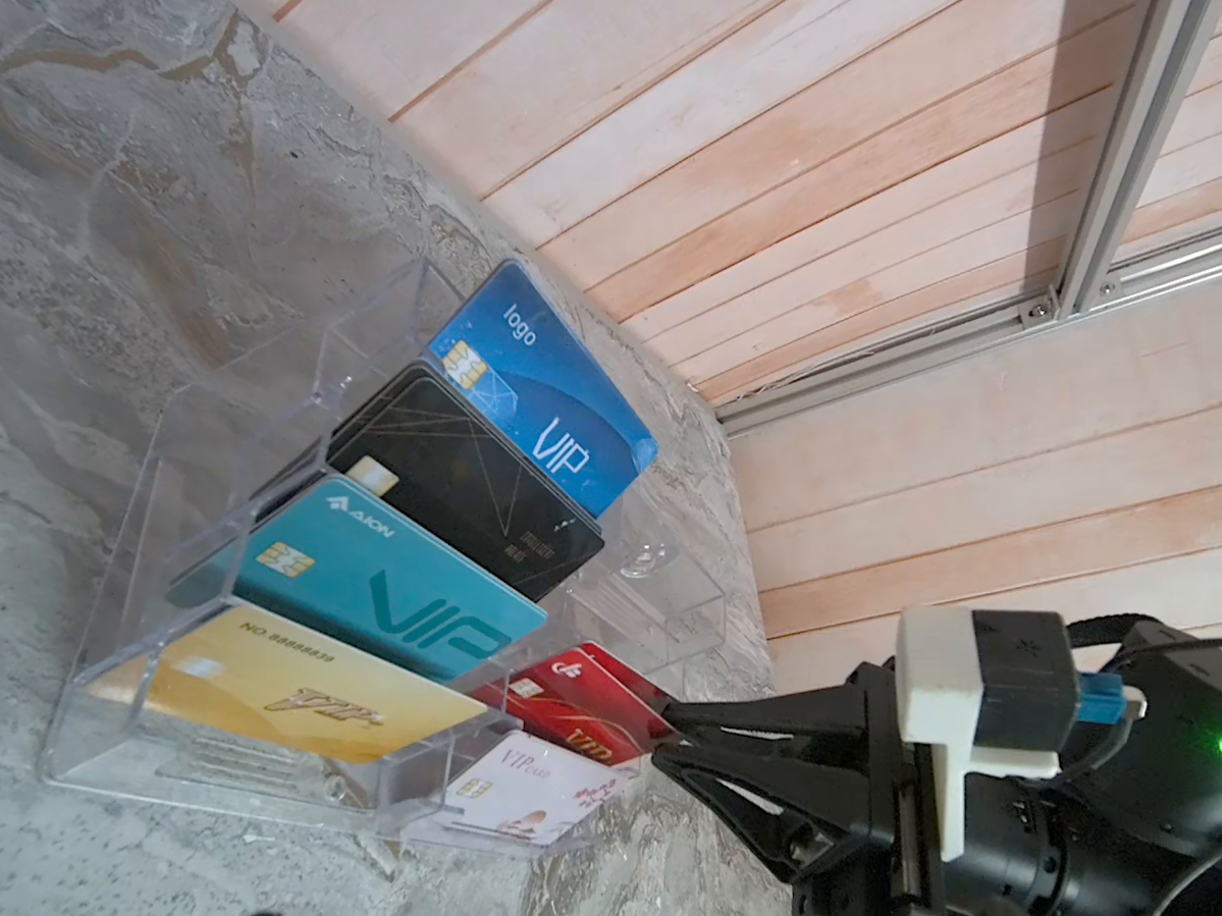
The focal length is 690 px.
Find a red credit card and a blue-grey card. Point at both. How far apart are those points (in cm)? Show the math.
Red credit card: at (568, 698), depth ≈ 24.3 cm
Blue-grey card: at (520, 367), depth ≈ 18.0 cm
Difference across the image ≈ 9.4 cm
Depth difference = 24.3 − 18.0 = 6.3 cm
Distance = √(difference across the image² + depth difference²) = √(9.4² + 6.3²) = 11.3 cm
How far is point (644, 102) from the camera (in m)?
0.40
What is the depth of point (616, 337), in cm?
54.4
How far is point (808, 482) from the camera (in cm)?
83.8
